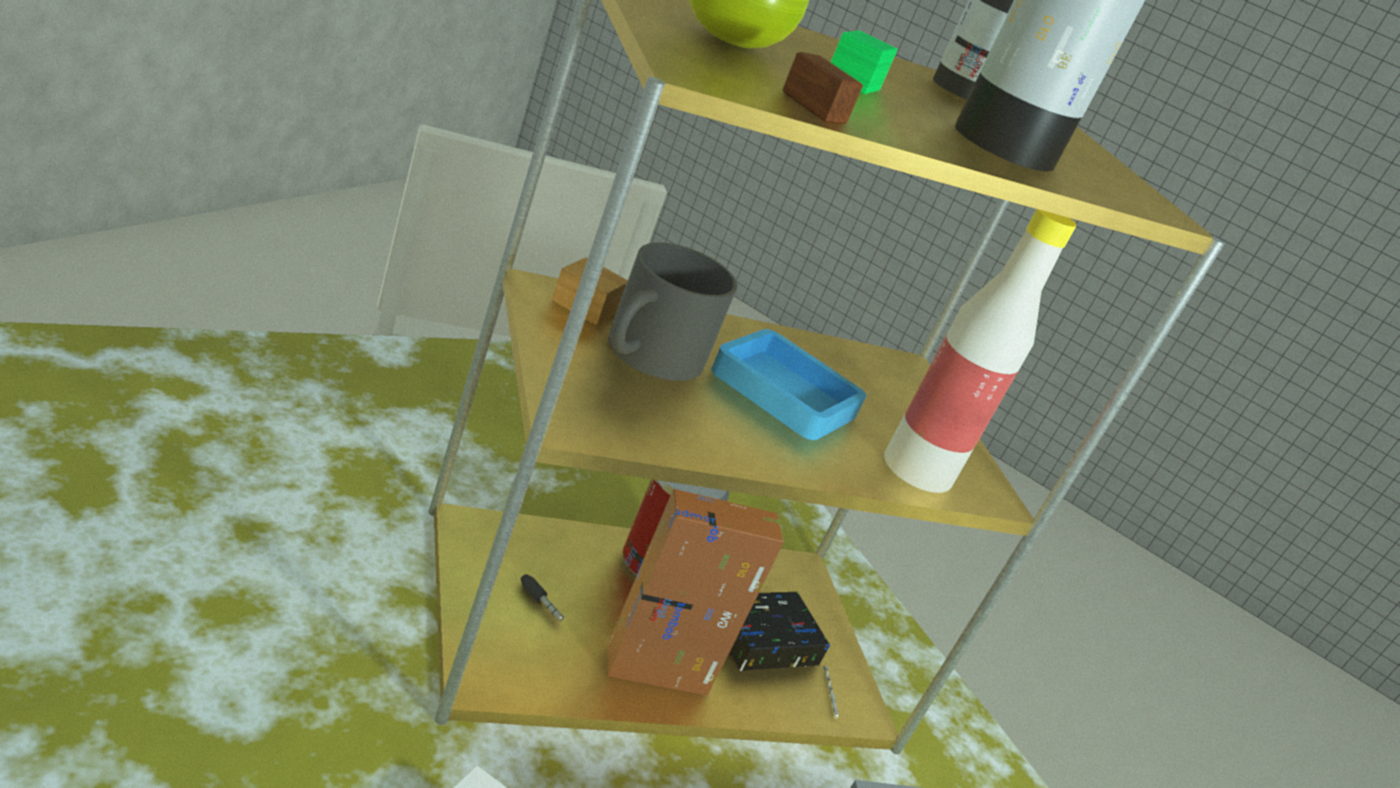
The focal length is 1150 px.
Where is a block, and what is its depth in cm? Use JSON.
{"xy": [602, 296], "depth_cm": 93.3}
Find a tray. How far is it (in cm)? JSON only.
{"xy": [788, 383], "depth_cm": 97.2}
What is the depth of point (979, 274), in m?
3.350
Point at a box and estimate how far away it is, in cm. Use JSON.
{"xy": [779, 634], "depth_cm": 107.0}
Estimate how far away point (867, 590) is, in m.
1.248
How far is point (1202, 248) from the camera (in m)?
0.799
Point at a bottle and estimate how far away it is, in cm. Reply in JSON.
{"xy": [976, 362], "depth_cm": 85.1}
